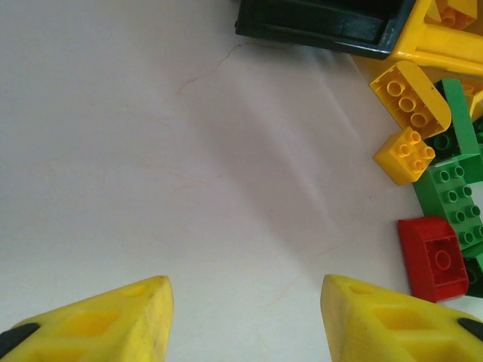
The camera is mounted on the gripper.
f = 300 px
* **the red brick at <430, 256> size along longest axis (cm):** 5.7
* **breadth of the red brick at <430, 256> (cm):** 3.9
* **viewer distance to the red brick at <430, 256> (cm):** 20.8
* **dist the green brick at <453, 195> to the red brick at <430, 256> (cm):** 5.3
